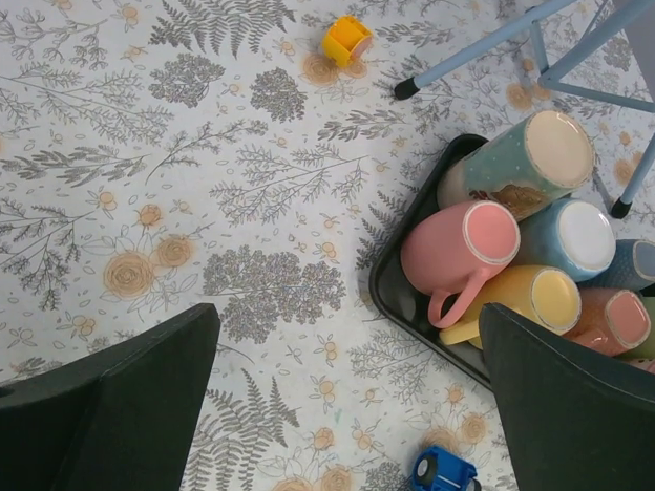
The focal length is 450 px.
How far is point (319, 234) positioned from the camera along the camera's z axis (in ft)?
1.469

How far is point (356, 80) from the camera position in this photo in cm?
50.5

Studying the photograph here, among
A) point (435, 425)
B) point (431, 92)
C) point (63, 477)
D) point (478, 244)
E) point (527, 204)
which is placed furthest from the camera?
point (431, 92)

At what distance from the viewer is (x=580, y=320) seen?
40.6 cm

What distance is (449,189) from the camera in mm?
467

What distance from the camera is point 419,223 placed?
0.478 metres

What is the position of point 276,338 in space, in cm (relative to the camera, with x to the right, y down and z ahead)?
(-4.5, 8.4, 41.2)

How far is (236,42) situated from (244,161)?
13.4 centimetres

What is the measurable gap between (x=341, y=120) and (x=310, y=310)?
0.679 ft

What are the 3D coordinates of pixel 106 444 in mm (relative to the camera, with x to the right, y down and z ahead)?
(-40, 36, 85)

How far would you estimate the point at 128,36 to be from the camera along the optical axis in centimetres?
45.0

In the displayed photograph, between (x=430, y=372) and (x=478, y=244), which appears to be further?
(x=430, y=372)

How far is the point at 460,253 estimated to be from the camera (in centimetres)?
37.5

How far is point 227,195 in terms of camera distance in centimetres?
43.4

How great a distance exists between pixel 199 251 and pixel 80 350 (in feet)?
0.402

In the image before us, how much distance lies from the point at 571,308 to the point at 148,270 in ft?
1.210

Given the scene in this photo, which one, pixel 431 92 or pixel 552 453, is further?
pixel 431 92

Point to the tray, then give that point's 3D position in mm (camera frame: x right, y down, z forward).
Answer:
(383, 290), at (56, 44, 447)
